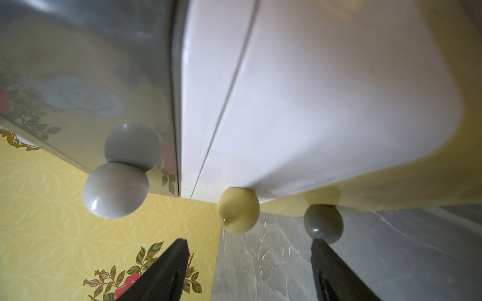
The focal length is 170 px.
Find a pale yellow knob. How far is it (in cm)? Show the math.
Position in the image: (238, 205)
Edges: (217, 210), (259, 210)
Span in the image = 259 - 217 = 42 px
Real span ≈ 2.9 cm
Depth = focal length * real span / span in the image = 170 * 2.9 / 42 = 11.7 cm
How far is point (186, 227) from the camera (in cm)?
64.1
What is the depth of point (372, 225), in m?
0.136
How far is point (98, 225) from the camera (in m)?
0.550
